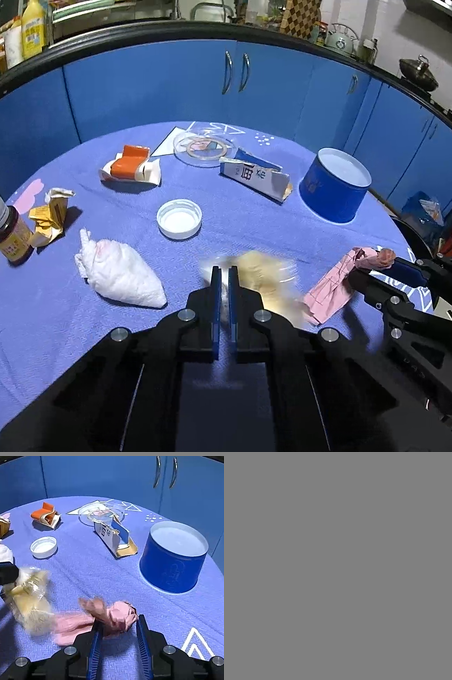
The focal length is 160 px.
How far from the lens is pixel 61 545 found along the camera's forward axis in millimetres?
240

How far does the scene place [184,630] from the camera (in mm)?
142

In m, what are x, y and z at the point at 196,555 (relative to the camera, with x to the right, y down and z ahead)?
(0.084, -0.013, 0.147)

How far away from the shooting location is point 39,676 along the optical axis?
2.37 inches

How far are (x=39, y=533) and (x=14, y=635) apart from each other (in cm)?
18.6

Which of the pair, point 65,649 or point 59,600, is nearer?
point 65,649

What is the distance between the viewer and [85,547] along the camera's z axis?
0.235 m

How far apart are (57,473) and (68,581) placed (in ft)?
1.264

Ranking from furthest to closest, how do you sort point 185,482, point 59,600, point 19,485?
point 185,482, point 19,485, point 59,600

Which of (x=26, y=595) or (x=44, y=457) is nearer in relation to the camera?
(x=26, y=595)

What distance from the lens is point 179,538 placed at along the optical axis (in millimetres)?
170

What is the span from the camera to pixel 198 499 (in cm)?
51.5

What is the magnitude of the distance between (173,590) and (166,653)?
114mm

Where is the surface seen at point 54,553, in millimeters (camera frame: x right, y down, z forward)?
(-84, -21, 225)

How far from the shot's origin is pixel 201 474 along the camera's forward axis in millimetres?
441

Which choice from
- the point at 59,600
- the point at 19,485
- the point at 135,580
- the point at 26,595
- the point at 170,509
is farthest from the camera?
the point at 170,509

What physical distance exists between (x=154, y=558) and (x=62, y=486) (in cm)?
41.0

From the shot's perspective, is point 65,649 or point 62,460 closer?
point 65,649

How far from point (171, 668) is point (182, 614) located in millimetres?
103

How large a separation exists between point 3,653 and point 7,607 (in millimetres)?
57

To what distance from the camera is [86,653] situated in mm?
76

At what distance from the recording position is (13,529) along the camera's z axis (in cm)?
28.6

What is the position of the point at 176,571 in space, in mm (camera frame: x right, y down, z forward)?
(67, 3, 159)
